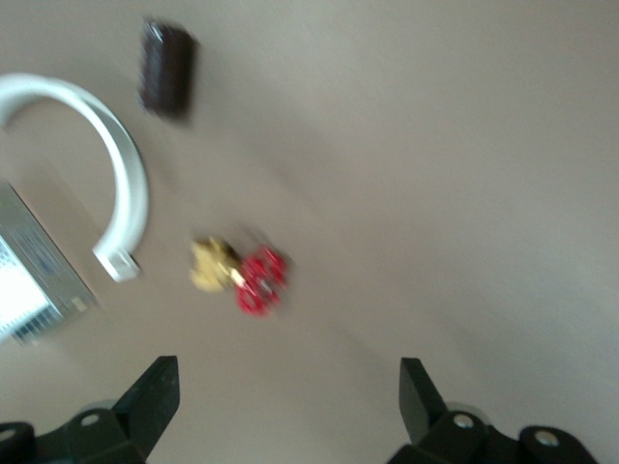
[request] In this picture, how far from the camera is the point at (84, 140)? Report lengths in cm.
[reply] Looks like 31.5 cm.
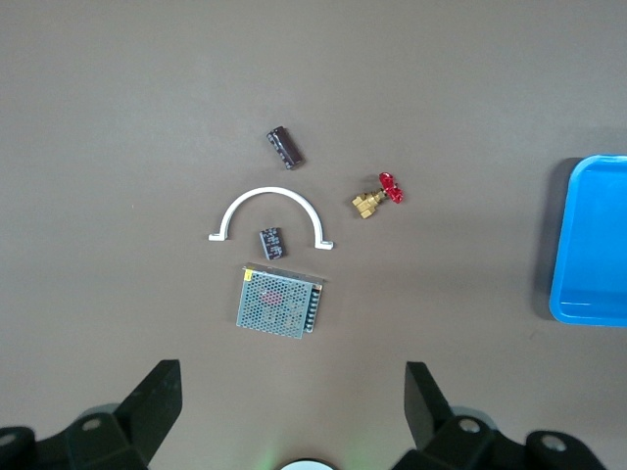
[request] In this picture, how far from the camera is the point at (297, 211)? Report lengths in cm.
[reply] Looks like 61.8 cm.
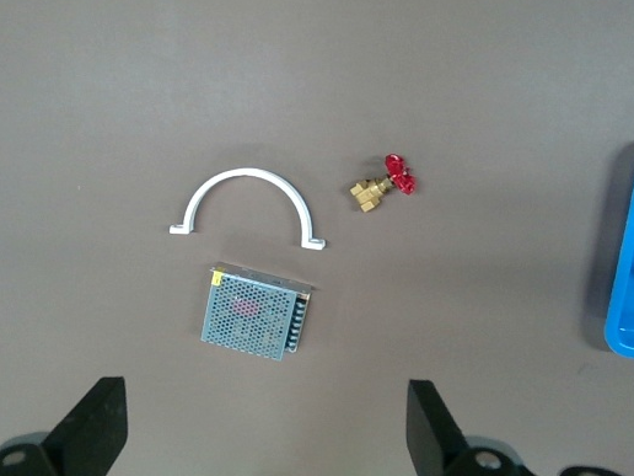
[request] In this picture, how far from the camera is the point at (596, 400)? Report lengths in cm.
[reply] Looks like 64.1 cm.
